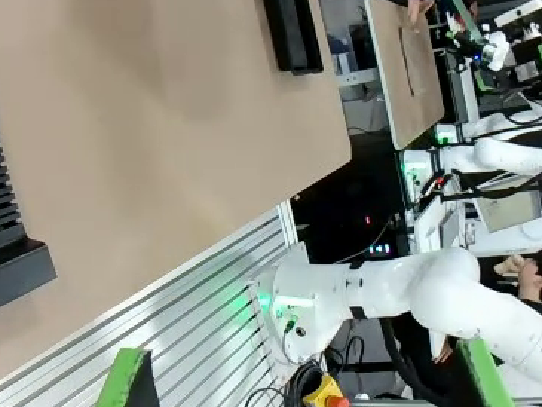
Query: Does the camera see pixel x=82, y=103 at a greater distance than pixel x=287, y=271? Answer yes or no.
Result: No.
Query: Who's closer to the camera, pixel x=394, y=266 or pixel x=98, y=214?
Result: Pixel x=98, y=214.
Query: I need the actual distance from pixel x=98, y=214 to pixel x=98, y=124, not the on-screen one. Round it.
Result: 9 centimetres.
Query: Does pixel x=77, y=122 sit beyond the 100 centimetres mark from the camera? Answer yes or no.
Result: No.
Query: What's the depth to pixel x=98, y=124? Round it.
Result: 53 centimetres.
